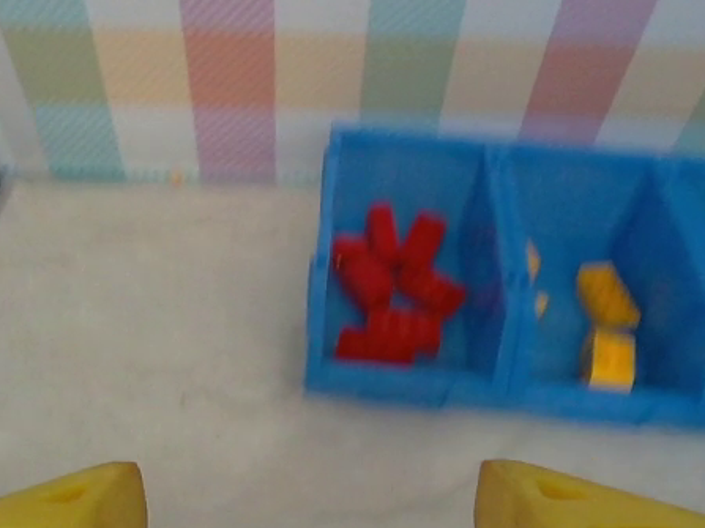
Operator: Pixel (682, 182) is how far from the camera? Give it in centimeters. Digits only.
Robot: 56.4
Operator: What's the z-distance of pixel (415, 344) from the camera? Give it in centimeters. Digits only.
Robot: 53.6
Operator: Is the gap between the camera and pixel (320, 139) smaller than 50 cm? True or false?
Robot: false
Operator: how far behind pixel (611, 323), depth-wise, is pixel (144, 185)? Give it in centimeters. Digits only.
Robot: 9.8
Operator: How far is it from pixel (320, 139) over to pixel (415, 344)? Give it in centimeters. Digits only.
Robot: 26.5
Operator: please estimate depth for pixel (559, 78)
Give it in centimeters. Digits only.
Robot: 63.7
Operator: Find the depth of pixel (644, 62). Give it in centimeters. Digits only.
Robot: 62.8
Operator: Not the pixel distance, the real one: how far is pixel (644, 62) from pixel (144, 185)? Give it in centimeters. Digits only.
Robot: 53.2
